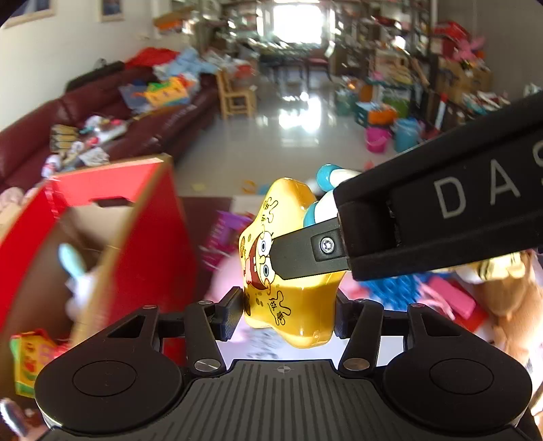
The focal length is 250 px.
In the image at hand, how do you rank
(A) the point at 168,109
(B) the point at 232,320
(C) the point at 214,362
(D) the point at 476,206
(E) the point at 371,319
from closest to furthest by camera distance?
(D) the point at 476,206 → (C) the point at 214,362 → (E) the point at 371,319 → (B) the point at 232,320 → (A) the point at 168,109

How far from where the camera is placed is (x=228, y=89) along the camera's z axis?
7.450 ft

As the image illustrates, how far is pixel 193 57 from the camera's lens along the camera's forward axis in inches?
79.41

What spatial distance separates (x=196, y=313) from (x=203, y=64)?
8.720 feet

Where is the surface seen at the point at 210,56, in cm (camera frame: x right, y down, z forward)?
(-79.0, -189.2, 221.0)

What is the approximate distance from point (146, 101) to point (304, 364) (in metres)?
2.197

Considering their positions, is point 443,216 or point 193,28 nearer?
point 443,216

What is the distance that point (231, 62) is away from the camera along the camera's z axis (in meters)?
2.255

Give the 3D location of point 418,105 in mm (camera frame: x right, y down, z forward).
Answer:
(1556, -1421, 2346)

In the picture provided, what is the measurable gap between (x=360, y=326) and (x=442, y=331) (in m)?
0.031

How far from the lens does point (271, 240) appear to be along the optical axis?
11.7cm

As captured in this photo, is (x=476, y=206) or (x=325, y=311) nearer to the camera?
(x=476, y=206)

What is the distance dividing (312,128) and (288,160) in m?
0.695

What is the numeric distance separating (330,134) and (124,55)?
6.861 ft

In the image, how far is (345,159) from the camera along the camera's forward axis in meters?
1.736

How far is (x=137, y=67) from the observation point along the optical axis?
1.603 m

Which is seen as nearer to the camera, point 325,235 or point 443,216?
point 443,216

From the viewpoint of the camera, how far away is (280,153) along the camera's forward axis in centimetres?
180.8

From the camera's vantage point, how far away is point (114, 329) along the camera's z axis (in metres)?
0.069

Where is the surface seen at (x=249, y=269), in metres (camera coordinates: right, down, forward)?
(-0.017, 0.020, 0.126)

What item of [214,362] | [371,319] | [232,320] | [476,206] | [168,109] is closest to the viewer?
[476,206]

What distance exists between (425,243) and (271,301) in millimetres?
80

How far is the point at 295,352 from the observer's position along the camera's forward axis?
32.4cm
